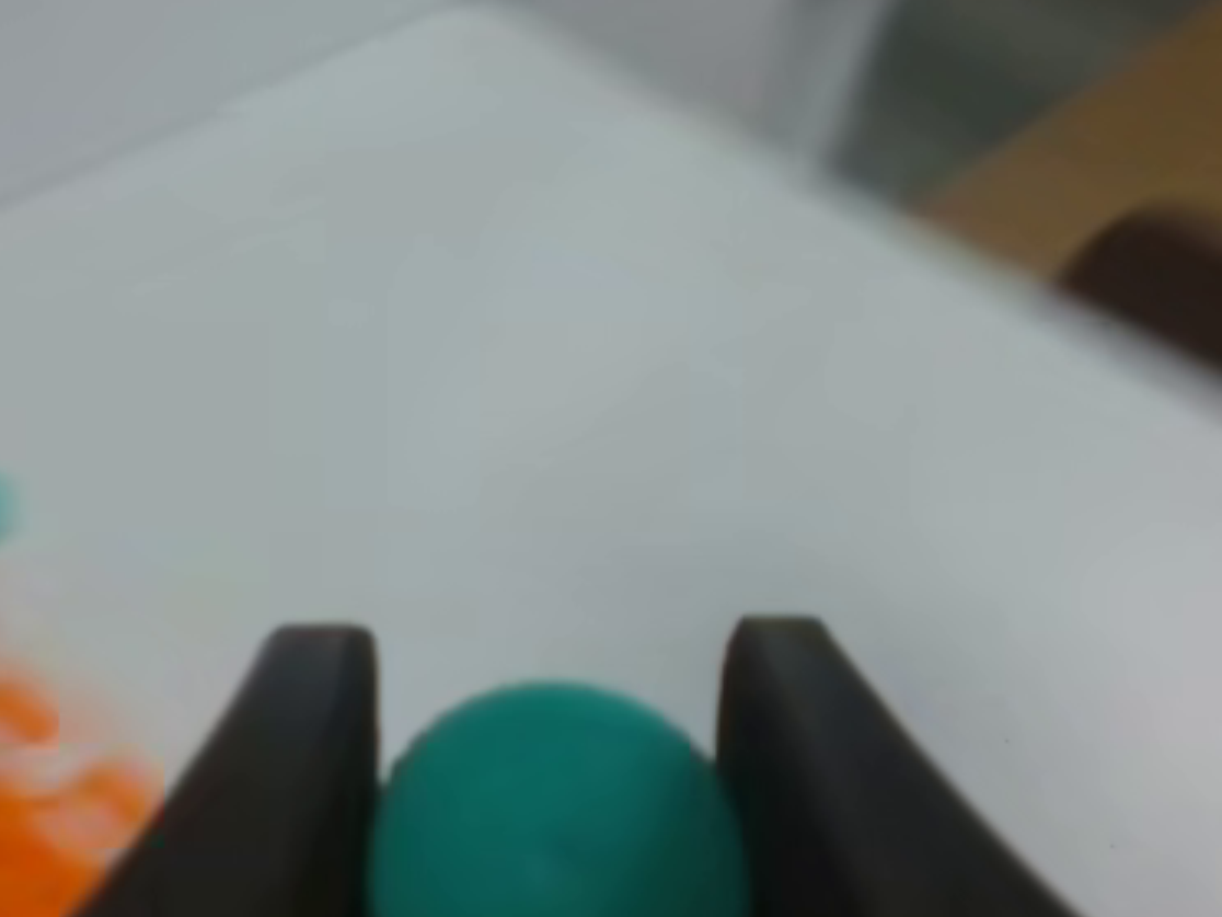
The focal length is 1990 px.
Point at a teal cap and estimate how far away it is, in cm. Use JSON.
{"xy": [556, 846], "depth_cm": 9.8}
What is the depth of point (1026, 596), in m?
0.573
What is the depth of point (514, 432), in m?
0.607
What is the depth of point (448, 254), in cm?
67.6
